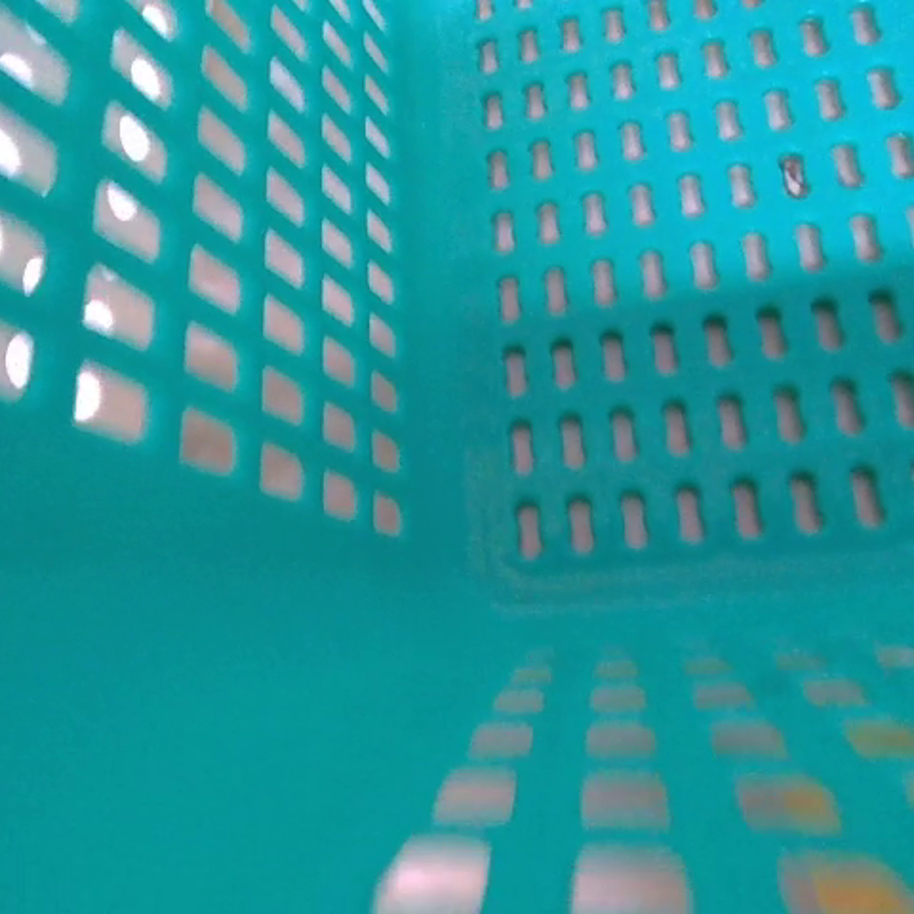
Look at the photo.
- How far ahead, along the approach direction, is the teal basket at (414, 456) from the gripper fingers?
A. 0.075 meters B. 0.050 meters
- B
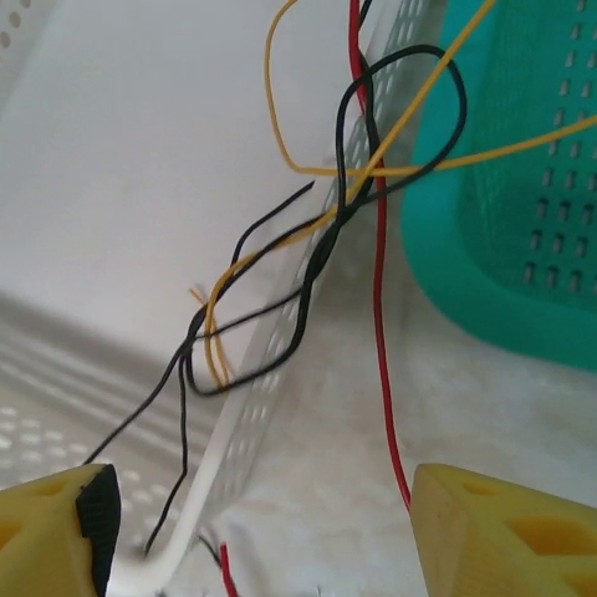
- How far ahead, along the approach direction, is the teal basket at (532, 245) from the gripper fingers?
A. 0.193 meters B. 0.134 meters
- B
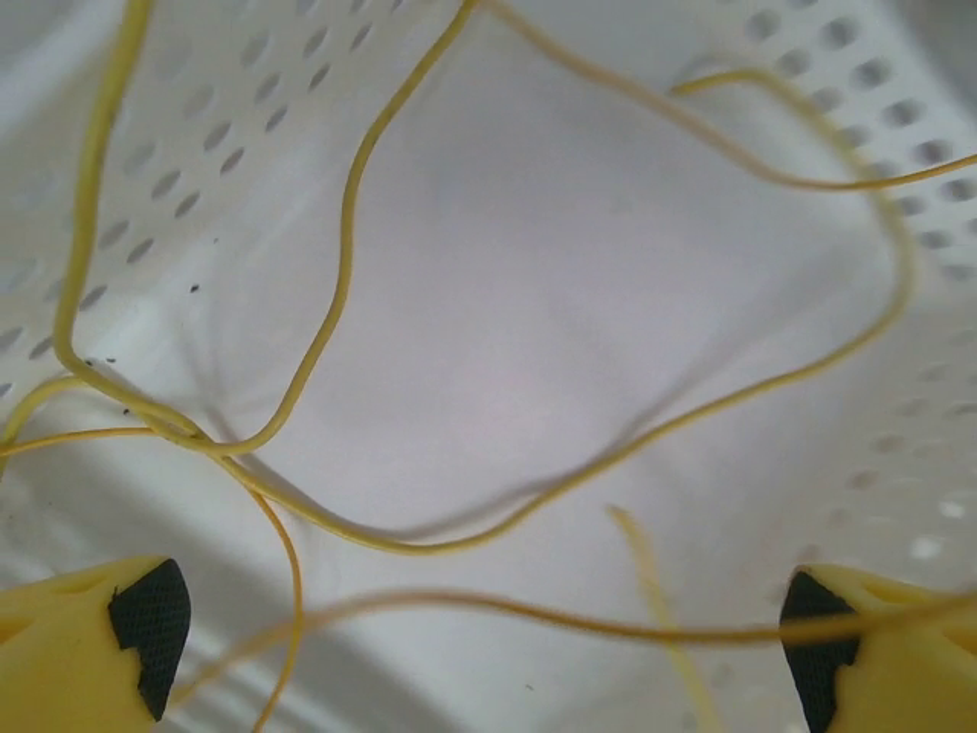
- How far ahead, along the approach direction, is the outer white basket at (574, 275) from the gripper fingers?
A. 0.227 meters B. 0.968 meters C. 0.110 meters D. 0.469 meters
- C
